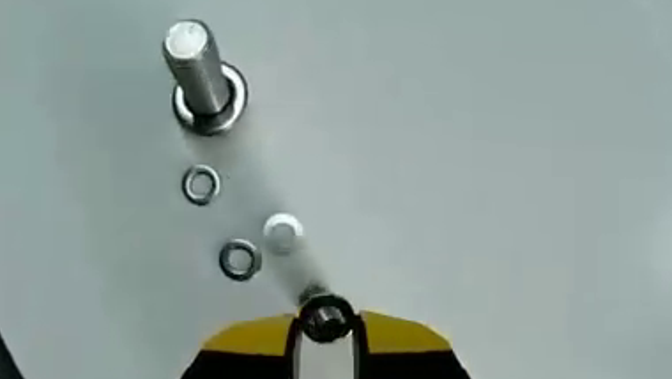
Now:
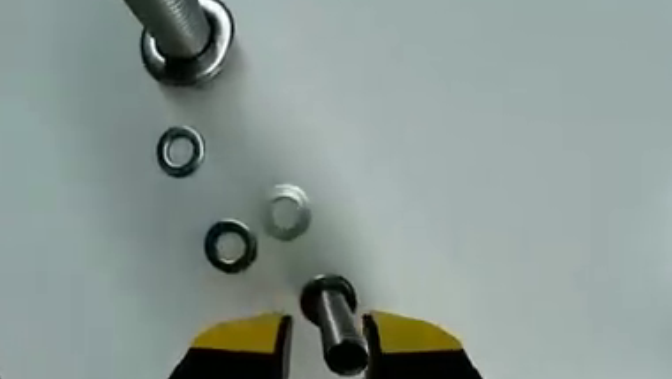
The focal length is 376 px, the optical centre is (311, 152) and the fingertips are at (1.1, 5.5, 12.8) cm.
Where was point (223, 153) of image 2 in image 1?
[236, 187]
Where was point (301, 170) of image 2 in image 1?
[301, 201]
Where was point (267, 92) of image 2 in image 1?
[273, 138]
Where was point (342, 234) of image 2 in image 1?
[330, 252]
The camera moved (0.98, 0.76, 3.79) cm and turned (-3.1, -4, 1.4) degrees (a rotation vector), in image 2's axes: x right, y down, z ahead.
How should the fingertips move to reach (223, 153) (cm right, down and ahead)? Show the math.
Same point in image 1: (236, 187)
Lens distortion: small
With the camera's turn undone = (236, 187) rotated by (3.1, 4, -1.4) degrees = (264, 168)
Shift in x = 264 - 223 = 41 px
Pixels from centre = 264 - 311 = -47 px
Depth = (focal length × move right - pixels from centre × move ahead) / shift = (376 × 0.98 - (-47) × 3.79) / 41 = (368.48 - (-178.13)) / 41 = 546.61 / 41 = 13.3 cm
Right of the camera = (x - centre x) × depth / focal length = (223 - 311) × 13.3 / 376 = -3.1 cm
Down from the camera = (y - centre y) × depth / focal length = (153 - 152) × 13.3 / 376 = 0.0 cm
From the fingertips = (right, down, depth) - fingertips = (-3.1, 0.0, 13.3) - (1.1, 5.5, 12.8) = (-4.2, -5.5, 0.5) cm
Between the fingers? no
